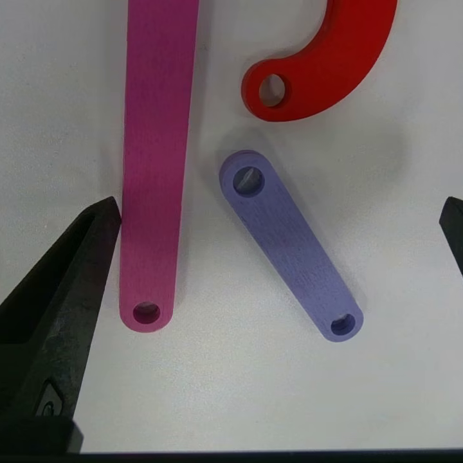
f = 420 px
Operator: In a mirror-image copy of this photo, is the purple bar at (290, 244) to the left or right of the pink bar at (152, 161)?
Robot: left
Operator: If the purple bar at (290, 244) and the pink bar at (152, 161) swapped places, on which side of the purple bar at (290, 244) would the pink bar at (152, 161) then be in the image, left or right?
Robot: right
